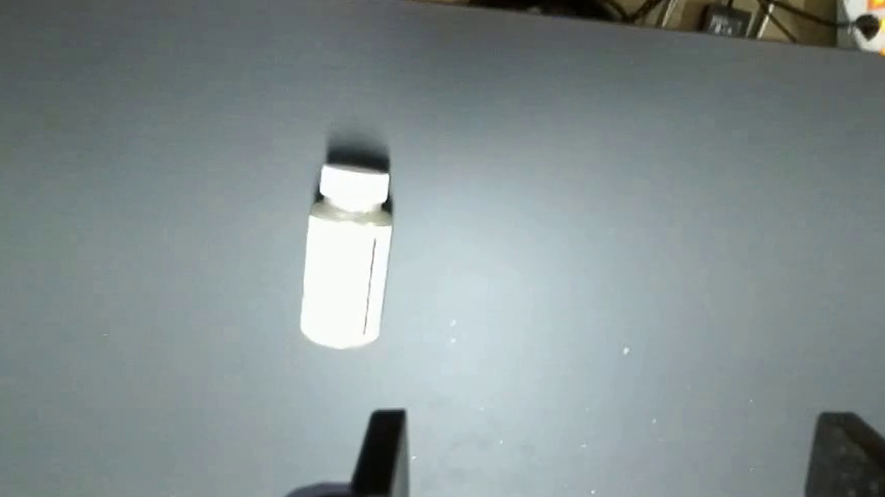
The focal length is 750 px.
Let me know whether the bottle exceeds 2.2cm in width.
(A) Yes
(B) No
A

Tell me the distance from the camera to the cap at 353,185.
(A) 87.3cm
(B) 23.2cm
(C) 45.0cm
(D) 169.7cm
C

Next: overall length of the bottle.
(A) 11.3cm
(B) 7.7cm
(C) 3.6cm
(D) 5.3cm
A

